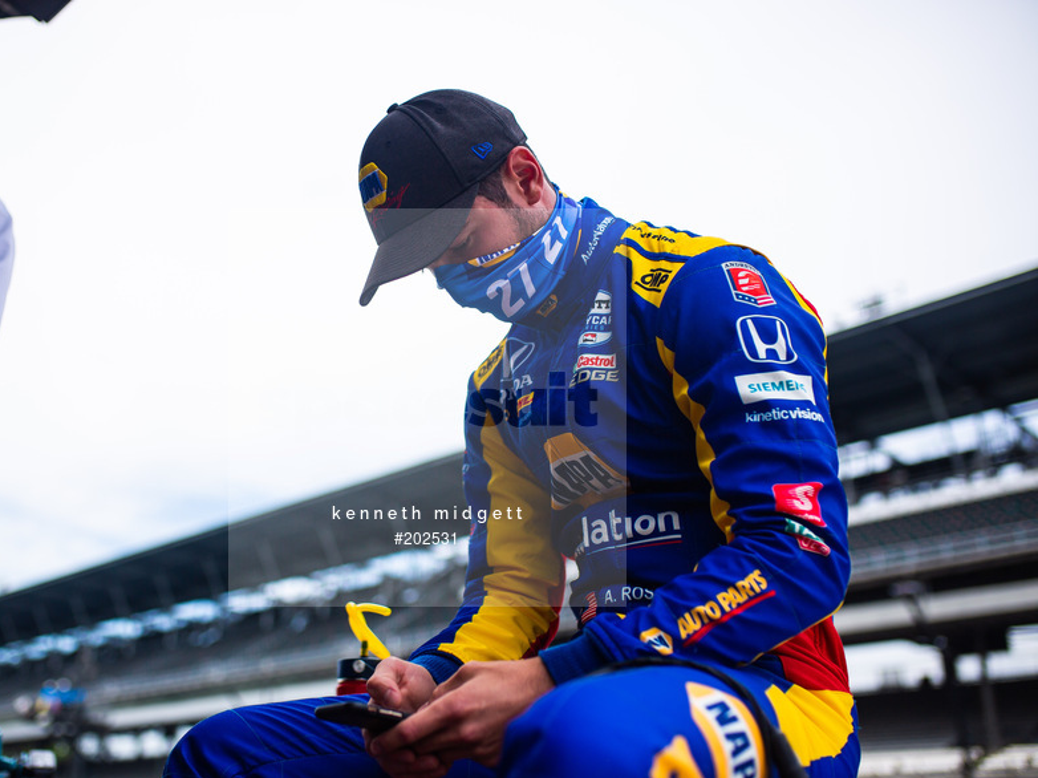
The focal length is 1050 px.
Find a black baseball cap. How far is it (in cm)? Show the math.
Location: (429, 175)
Edge pixels: (360, 303), (474, 93)
Apparent size = √((474 − 360)² + (303 − 93)²) = 239 px
Actual size ≈ 22.9 cm
Distance from the camera = focal length × actual size ÷ apparent size = 1050 × 22.9 ÷ 239 = 100.6 cm
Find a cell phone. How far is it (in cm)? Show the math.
Location: (360, 716)
Edge pixels: (313, 710), (409, 714)
Apparent size = √((409 − 313)² + (714 − 710)²) = 96 px
Actual size ≈ 6.7 cm
Distance from the camera = focal length × actual size ÷ apparent size = 1050 × 6.7 ÷ 96 = 73.3 cm
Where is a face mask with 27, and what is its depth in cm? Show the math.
Location: (515, 270)
Edge pixels: (461, 304), (579, 215)
Apparent size = √((579 − 461)² + (304 − 215)²) = 148 px
Actual size ≈ 14.1 cm
Distance from the camera = focal length × actual size ÷ apparent size = 1050 × 14.1 ÷ 148 = 100.0 cm
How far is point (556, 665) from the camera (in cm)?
71.8
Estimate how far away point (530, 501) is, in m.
1.044
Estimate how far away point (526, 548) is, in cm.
101.7
